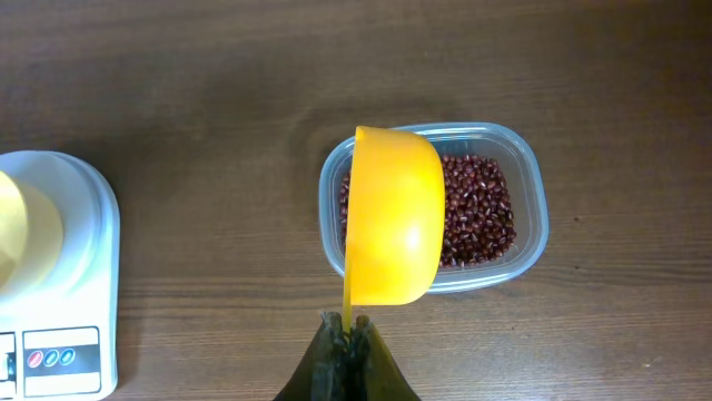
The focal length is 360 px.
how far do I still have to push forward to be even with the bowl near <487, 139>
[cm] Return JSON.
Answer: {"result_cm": 19.5}
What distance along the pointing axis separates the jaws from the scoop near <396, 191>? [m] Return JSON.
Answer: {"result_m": 0.016}
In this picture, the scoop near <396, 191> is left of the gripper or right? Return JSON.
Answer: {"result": "right"}
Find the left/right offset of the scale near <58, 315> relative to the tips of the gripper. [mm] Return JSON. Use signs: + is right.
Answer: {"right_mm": -254}
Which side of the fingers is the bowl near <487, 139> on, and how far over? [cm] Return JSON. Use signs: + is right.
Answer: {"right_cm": 10.0}
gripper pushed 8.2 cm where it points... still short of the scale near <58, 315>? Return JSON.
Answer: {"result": true}
